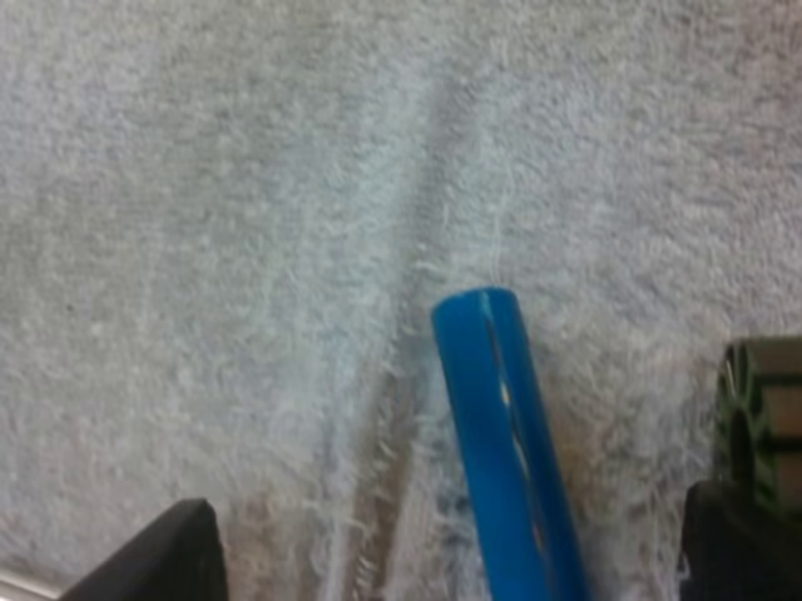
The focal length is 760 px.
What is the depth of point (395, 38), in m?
0.19
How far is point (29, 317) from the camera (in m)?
0.18
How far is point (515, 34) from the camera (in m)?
0.18
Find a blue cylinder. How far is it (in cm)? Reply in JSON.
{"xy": [528, 539], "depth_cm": 13.6}
